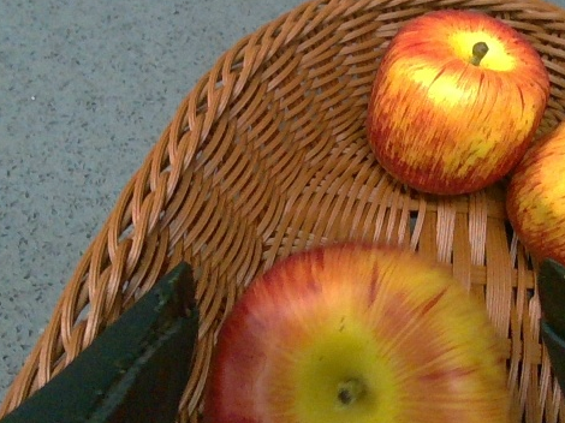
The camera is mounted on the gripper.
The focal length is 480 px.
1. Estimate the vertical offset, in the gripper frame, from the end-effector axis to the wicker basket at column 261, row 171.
Down 33 mm.
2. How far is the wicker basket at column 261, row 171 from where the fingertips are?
Approximately 106 mm.
